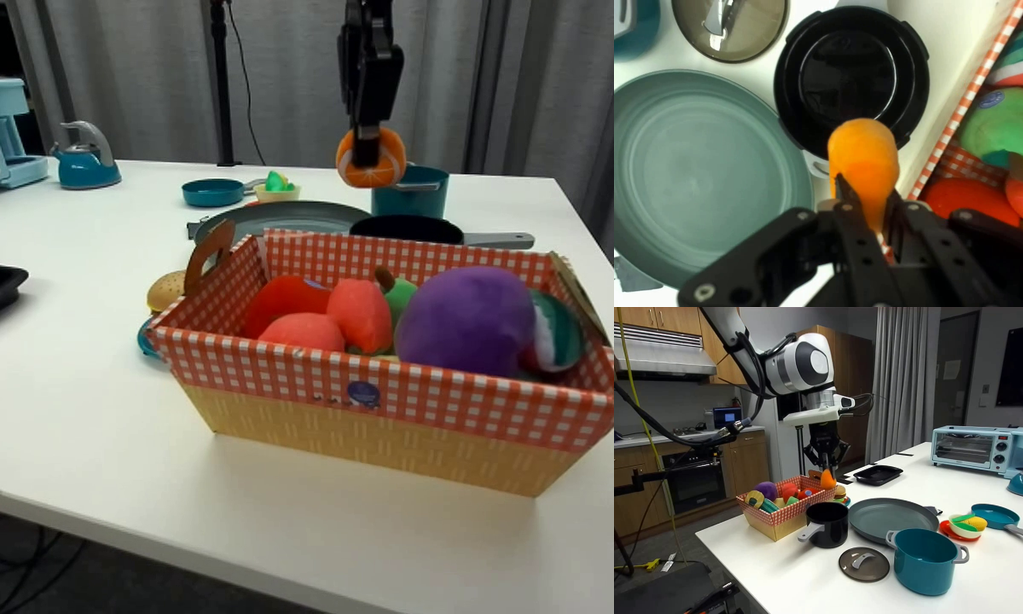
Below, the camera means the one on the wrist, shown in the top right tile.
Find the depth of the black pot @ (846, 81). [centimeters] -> 29.7 cm or so.
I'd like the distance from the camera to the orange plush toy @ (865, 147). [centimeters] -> Its depth is about 15.5 cm.
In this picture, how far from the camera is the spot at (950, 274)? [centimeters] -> The depth is 8.5 cm.
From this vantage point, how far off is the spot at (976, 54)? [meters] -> Roughly 0.258 m.
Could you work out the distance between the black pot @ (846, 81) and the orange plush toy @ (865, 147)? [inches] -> Roughly 6.1 in in a straight line.
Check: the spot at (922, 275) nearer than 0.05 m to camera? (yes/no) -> no
